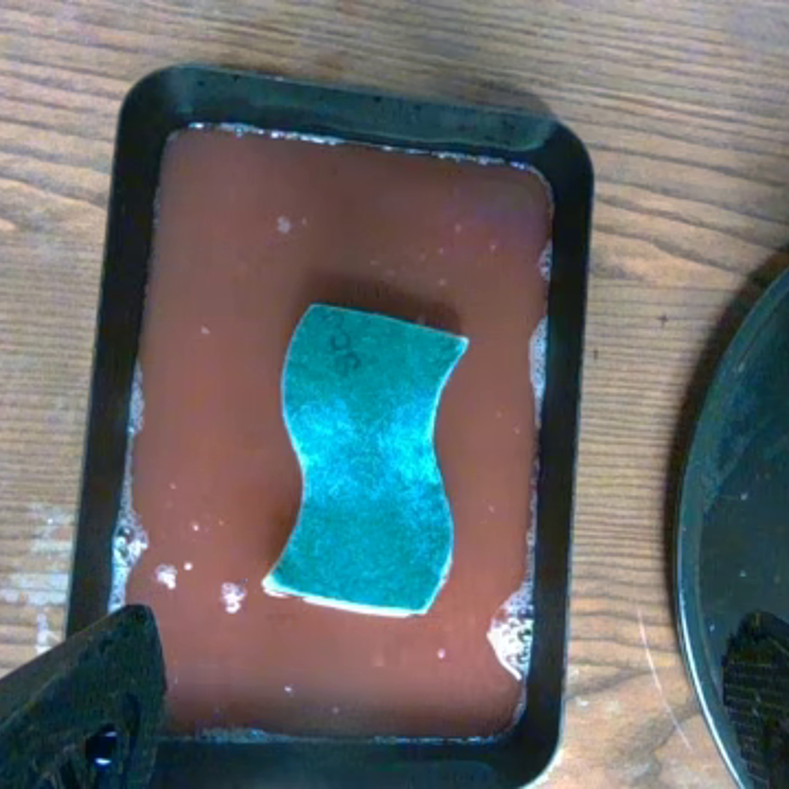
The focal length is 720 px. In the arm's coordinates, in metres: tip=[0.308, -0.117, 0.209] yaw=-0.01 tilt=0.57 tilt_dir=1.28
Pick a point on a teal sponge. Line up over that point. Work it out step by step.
Teal sponge: pixel (371, 459)
Spot straight below the gripper: (356, 522)
Error right in the picture ~ 0.006 m
Error up in the picture ~ 0.025 m
Picture right, in the arm's axes = (cos(yaw), sin(yaw)) = (cos(-0.01), sin(-0.01)) = (1.000, -0.010)
Picture up, in the arm's axes = (-sin(yaw), cos(yaw)) = (0.010, 1.000)
Move = error right * picture right + error up * picture up = 0.006 * (1.000, -0.010) + 0.025 * (0.010, 1.000) = (0.006, 0.025) m
Goal = tip + move = (0.308, -0.117) + (0.006, 0.025) = (0.314, -0.092) m
Distance to move = sqrt(0.006**2 + 0.025**2) = 0.026 m
Lined up before the move (within 0.02 m)? 0.026 >= 0.02, so no
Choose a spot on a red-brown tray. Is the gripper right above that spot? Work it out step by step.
Red-brown tray: pixel (198, 286)
Spot straight below the gripper: (356, 522)
Error right in the picture ~ -0.068 m
Error up in the picture ~ 0.096 m
Picture right, in the arm's axes = (cos(yaw), sin(yaw)) = (cos(-0.01), sin(-0.01)) = (1.000, -0.010)
Picture up, in the arm's axes = (-sin(yaw), cos(yaw)) = (0.010, 1.000)
Move = error right * picture right + error up * picture up = -0.068 * (1.000, -0.010) + 0.096 * (0.010, 1.000) = (-0.067, 0.097) m
Goal = tip + move = (0.308, -0.117) + (-0.067, 0.097) = (0.241, -0.020) m
Distance to move = sqrt((-0.067)**2 + 0.097**2) = 0.118 m
Lined up (within 0.02 m)? 0.118 >= 0.02, so no
